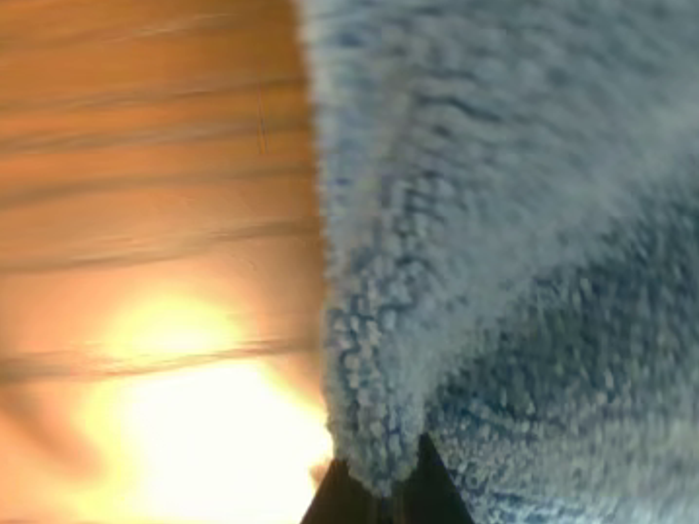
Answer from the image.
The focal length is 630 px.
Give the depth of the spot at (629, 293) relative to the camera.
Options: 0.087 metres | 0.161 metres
0.087 metres
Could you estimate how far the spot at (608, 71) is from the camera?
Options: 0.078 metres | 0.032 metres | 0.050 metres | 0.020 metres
0.078 metres
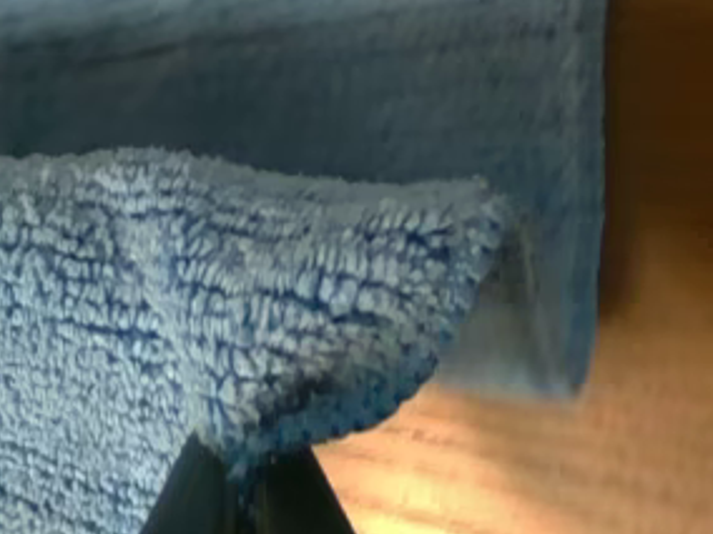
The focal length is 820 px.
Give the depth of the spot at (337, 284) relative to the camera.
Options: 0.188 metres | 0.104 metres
0.104 metres
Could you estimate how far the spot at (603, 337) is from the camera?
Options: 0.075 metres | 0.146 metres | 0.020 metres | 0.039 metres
0.146 metres
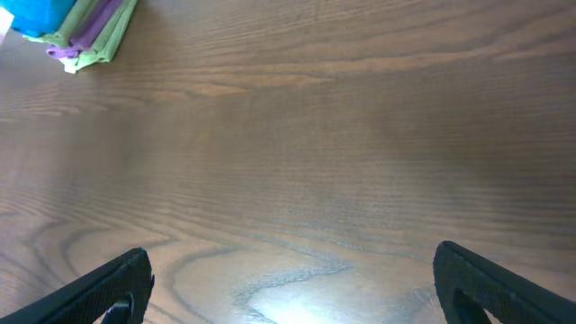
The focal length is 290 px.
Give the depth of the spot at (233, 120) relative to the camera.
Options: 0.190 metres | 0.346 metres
0.346 metres
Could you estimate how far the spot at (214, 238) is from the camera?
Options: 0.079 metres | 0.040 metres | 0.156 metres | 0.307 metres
0.307 metres
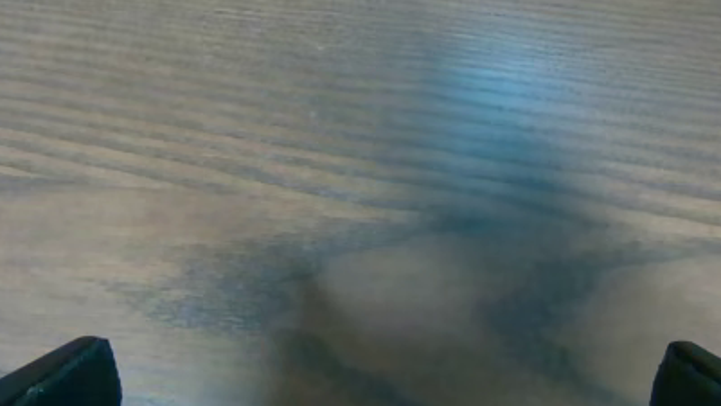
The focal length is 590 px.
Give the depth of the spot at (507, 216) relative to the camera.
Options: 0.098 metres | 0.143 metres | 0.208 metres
0.208 metres
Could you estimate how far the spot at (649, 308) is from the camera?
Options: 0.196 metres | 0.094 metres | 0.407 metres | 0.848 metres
0.196 metres
